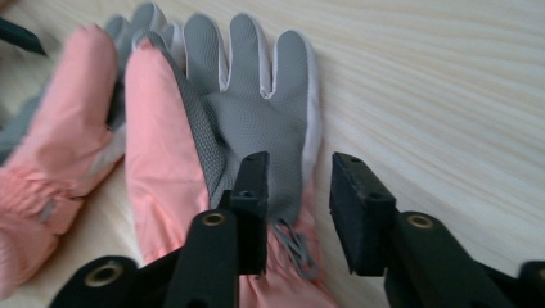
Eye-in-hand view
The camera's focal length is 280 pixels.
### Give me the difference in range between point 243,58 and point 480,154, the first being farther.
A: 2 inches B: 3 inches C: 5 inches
A: 2 inches

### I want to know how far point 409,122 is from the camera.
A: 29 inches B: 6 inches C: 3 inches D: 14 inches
B: 6 inches

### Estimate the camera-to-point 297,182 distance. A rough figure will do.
6 inches

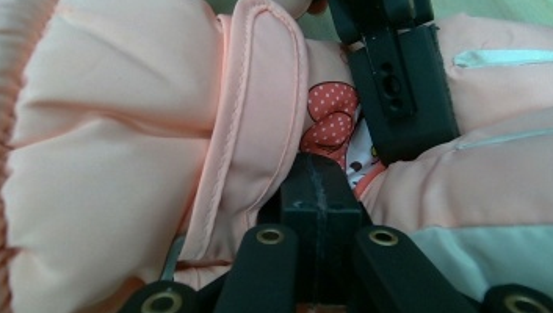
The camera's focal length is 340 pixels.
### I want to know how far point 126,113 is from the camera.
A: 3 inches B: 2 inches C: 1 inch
A: 3 inches

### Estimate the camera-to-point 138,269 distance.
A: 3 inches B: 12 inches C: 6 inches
A: 3 inches

